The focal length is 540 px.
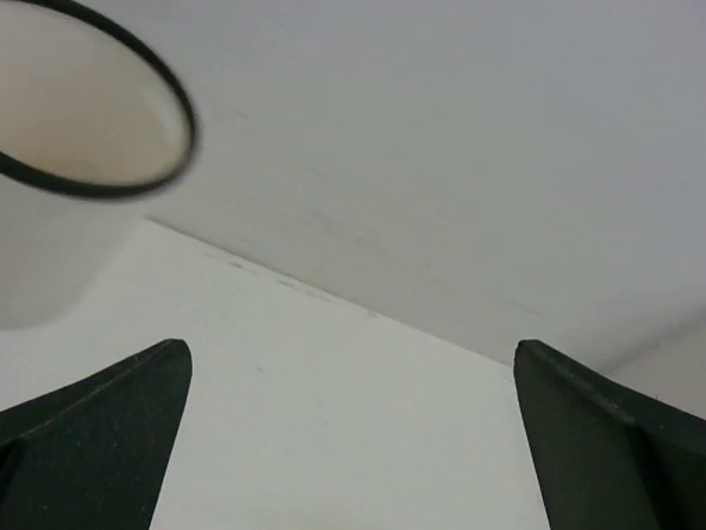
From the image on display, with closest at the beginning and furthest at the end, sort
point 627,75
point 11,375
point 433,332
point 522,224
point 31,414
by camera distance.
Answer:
point 31,414, point 11,375, point 627,75, point 522,224, point 433,332

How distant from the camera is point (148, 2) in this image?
481 millimetres

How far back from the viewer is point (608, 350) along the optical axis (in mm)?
975

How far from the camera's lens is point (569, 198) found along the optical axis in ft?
2.21

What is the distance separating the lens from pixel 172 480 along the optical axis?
523 millimetres

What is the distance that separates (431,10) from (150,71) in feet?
0.82

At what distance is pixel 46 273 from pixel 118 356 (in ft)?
0.48

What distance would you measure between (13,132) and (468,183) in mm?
463

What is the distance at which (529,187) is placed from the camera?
2.159ft

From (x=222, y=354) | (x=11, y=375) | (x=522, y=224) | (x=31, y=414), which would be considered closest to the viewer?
(x=31, y=414)

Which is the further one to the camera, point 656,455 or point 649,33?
point 649,33

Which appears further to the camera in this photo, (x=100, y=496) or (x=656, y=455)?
(x=100, y=496)

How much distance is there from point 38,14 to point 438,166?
15.87 inches

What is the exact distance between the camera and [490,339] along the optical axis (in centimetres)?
93.1

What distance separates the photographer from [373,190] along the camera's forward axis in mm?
659

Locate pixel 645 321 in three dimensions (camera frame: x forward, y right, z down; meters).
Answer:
(0.903, 0.503, 0.097)

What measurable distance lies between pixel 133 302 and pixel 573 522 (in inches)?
22.79

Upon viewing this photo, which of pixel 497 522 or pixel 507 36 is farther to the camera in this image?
pixel 497 522

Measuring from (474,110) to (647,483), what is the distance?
0.54 metres

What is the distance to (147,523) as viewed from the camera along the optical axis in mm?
122

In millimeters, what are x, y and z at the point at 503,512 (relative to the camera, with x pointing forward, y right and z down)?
(771, 222, 366)

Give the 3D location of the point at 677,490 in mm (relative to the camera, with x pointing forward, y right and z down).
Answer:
(67, 43, 30)

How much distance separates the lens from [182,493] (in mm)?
521
